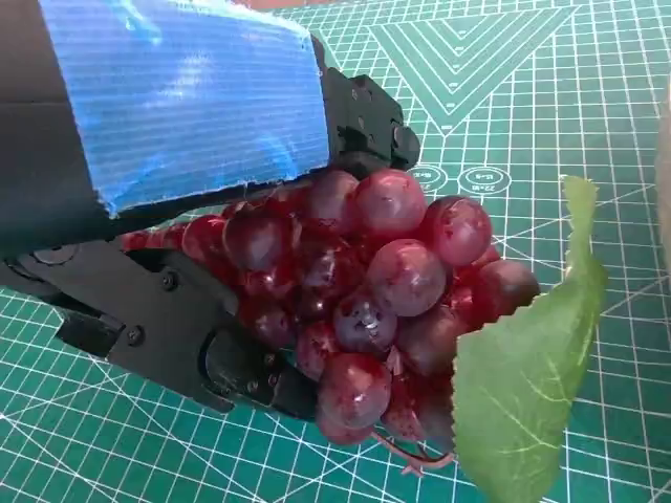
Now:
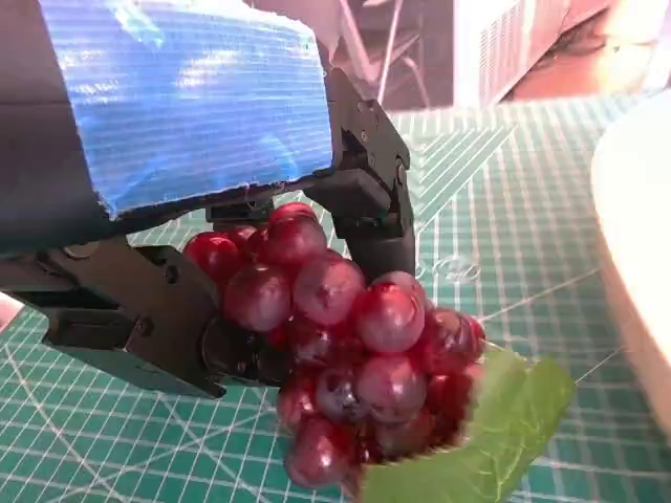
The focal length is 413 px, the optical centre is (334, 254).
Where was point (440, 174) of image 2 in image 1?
[479, 66]
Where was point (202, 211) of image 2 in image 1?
hidden
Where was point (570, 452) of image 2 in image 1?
[586, 383]
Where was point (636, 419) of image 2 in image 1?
[667, 353]
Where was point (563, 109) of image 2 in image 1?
out of view
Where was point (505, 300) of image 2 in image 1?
[538, 216]
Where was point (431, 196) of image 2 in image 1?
[465, 93]
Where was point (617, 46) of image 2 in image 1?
out of view
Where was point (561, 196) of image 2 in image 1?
[622, 93]
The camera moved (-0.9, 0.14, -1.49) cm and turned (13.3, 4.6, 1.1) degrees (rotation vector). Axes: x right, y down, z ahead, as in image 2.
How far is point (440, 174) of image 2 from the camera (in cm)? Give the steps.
In image 1: (479, 66)
Lens distortion: small
Corrected for the turn = (479, 66) rotated by (-13.3, -4.6, -1.1) degrees = (431, 173)
Parallax in x = 431 - 440 = -9 px, too small to triangulate
Depth by eye: about 26.3 cm
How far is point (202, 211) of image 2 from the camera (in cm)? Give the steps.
In image 1: hidden, so can't triangulate
Depth by eye: about 28.3 cm
